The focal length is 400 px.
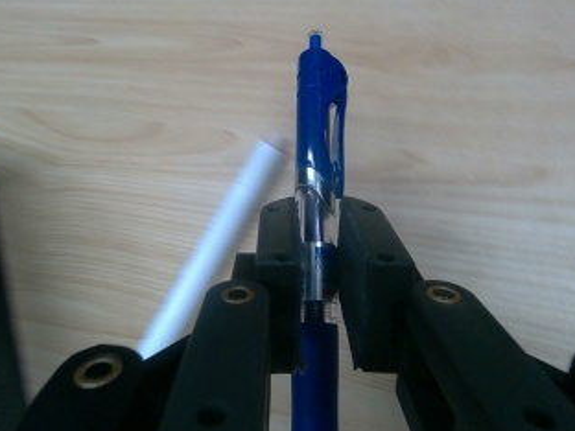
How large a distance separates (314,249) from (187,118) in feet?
0.44

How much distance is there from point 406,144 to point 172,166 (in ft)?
0.36

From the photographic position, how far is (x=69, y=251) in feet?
0.60

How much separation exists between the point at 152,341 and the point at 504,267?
5.14 inches

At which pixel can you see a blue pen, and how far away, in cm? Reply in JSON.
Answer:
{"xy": [321, 133], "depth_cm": 12.1}

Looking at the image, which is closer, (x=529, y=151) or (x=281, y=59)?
(x=529, y=151)

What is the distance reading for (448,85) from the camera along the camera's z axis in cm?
18.5

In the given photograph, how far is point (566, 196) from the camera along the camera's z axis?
15.4 centimetres

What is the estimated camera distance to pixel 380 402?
0.14 metres

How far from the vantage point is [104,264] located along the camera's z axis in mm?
177

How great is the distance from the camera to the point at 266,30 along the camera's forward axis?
8.81 inches

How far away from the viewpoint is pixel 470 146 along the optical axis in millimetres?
170

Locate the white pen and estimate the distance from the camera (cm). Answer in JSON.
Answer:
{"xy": [216, 244], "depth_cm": 16.0}

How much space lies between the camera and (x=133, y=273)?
0.17 metres

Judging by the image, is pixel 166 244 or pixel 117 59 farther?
pixel 117 59

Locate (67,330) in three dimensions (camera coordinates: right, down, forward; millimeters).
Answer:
(-93, 49, 167)

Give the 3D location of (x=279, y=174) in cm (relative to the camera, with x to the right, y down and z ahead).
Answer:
(-0.4, -1.9, 18.1)

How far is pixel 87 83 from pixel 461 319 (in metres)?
0.24

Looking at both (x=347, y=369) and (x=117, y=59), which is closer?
(x=347, y=369)
